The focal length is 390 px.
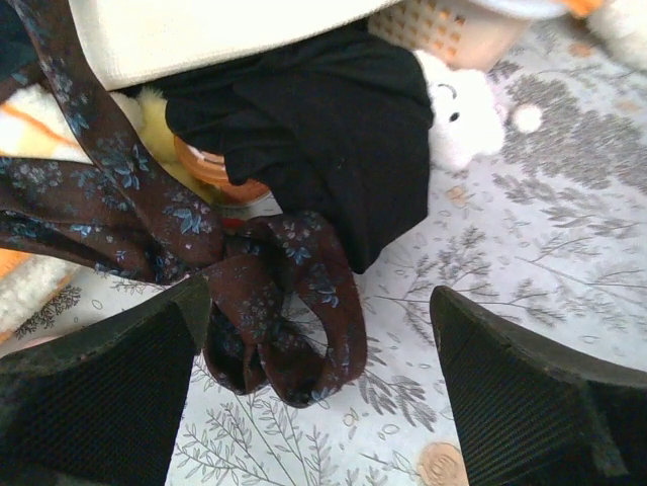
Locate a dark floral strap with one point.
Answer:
(294, 305)

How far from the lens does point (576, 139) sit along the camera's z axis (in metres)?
0.301

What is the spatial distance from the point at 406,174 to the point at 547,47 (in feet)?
0.788

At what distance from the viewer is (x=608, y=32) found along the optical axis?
1.077 ft

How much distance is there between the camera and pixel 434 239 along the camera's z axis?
27.5 centimetres

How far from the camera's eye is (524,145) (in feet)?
0.992

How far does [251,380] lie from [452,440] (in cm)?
11.7

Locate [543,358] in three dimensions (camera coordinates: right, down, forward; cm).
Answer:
(4.6, 2.3, 8.1)

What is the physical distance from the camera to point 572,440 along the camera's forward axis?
66 millimetres

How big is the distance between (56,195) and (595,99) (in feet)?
1.266

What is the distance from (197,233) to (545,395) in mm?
165

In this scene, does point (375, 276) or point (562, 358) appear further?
point (375, 276)

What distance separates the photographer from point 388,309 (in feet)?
0.838

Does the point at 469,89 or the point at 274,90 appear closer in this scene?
the point at 274,90

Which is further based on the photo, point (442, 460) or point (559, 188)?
point (559, 188)

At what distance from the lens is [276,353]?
215 mm

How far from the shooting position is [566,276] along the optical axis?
0.834ft

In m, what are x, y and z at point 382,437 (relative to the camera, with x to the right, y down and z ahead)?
(0.034, 0.107, 0.222)
